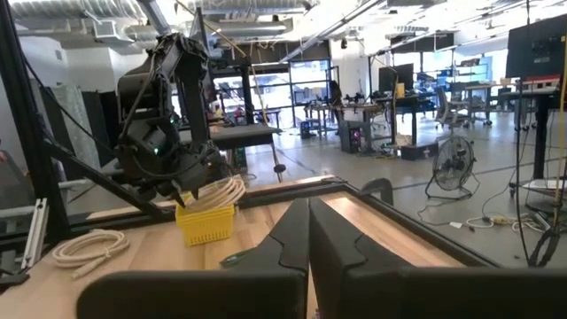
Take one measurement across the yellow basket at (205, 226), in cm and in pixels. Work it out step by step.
Physical span ≈ 10.8 cm
Edge pixels: (177, 225), (232, 225)
Span in the image = 232 - 177 = 55 px
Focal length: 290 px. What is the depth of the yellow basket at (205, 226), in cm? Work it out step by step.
Depth = focal length * physical span / span in the image = 290 * 10.8 / 55 = 56.9 cm
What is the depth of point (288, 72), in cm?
538.0
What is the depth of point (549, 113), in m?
2.64
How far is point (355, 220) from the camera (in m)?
0.63
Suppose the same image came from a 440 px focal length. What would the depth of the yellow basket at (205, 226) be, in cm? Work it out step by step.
Depth = focal length * physical span / span in the image = 440 * 10.8 / 55 = 86.4 cm
